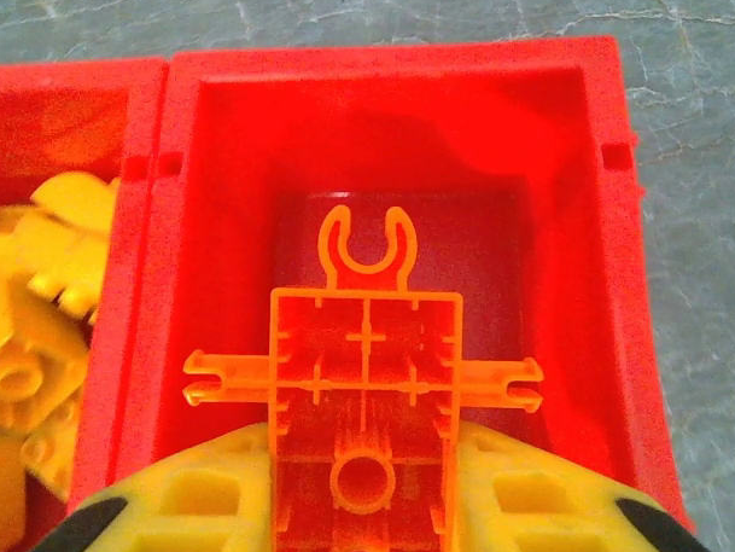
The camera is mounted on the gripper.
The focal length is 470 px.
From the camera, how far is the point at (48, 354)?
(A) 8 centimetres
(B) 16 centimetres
(B) 16 centimetres
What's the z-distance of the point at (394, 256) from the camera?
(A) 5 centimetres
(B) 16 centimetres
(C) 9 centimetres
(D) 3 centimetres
(C) 9 centimetres
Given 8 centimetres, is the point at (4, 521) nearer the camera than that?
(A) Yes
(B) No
(B) No
